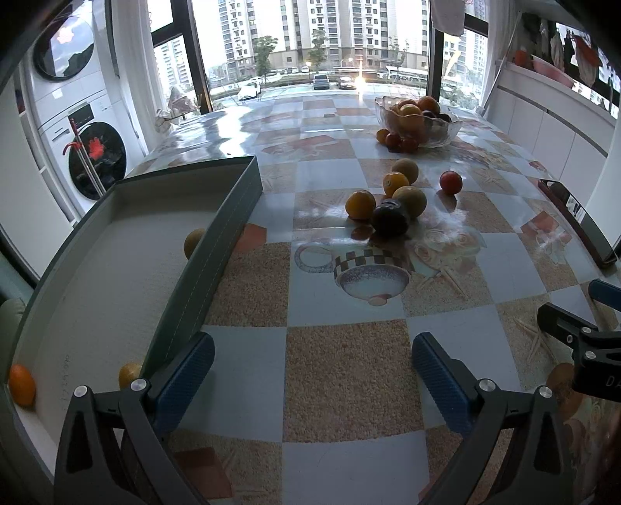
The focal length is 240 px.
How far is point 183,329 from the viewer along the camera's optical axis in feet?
0.36

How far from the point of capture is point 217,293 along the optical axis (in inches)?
5.70

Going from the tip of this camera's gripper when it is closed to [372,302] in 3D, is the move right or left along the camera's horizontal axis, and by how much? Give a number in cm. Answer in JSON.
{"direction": "right", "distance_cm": 3.5}

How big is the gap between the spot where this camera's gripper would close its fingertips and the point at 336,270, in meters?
0.04

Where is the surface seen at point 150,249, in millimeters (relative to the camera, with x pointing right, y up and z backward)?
(-143, 14, -177)

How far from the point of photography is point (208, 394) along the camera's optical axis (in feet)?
0.34

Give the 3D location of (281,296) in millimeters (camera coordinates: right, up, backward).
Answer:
(-19, -19, -142)

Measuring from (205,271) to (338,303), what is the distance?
0.261 ft

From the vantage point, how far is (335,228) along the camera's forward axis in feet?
0.58

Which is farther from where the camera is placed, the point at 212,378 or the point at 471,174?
the point at 471,174

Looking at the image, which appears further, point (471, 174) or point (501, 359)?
point (471, 174)

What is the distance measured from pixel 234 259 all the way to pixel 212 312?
4.4cm

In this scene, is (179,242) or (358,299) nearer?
(358,299)

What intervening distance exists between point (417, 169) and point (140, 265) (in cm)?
26.1

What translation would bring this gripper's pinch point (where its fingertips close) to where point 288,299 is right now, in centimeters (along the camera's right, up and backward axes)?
(-1.4, 1.5, -0.9)

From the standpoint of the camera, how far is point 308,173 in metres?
0.23

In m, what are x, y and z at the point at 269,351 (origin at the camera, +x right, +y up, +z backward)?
(-0.023, -0.045, -0.120)

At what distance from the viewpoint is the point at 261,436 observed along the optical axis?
0.296 feet

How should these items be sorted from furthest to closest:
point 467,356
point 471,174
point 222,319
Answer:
1. point 471,174
2. point 222,319
3. point 467,356

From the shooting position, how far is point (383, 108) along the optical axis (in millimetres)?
254

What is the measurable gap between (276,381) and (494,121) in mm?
2192

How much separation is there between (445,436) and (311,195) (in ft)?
0.66

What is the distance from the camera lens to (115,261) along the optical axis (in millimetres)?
171

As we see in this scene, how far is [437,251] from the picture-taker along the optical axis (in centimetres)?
15.4

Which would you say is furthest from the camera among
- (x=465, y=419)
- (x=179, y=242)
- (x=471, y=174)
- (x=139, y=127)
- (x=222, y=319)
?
(x=139, y=127)

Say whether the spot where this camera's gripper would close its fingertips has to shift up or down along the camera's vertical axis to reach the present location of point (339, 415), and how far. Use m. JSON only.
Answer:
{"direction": "down", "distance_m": 0.035}

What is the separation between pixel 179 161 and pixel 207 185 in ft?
0.54
